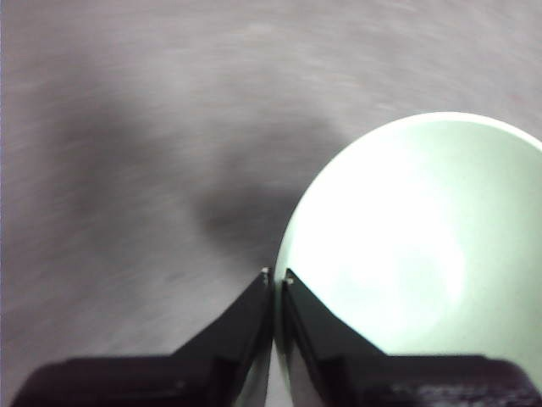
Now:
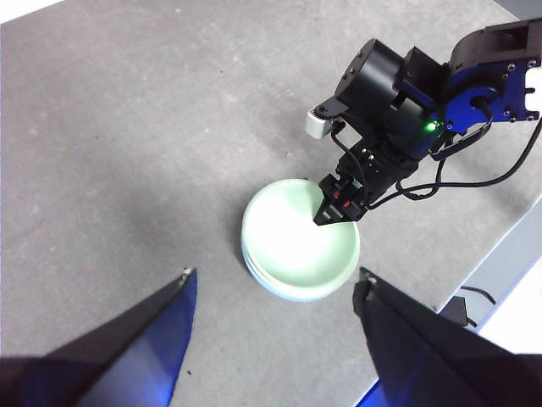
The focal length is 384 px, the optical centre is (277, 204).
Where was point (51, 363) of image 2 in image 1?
on the gripper
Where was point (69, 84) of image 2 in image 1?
out of view
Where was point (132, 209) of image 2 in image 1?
[110, 135]
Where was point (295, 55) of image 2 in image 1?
out of view
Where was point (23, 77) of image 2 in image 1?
out of view
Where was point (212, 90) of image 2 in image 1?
out of view
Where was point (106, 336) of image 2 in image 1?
on the gripper
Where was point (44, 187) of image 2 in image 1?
out of view
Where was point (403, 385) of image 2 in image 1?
on the gripper
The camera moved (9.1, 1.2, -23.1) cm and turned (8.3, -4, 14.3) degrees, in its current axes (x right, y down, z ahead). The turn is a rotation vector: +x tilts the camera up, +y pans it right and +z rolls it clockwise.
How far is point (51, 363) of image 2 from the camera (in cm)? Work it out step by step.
Match in image 1: it moves with the camera, so can't triangulate
Depth ≈ 6.0 cm
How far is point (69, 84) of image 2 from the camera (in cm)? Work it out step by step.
Match in image 1: out of view, so can't triangulate
Depth ≈ 60.4 cm
